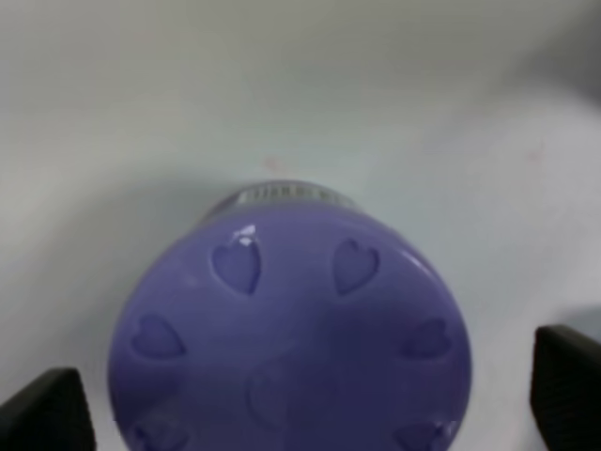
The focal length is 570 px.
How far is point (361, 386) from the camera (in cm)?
11.6
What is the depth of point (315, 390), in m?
0.116
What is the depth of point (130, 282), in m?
0.171
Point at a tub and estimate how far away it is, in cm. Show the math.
Pixel: (291, 329)
Opposite edges: (119, 316), (460, 316)
Apparent span = 460 - 119 = 341 px
Actual span ≈ 6.8 cm
Depth = focal length × actual span / apparent span = 570 × 6.8 / 341 = 11.4 cm
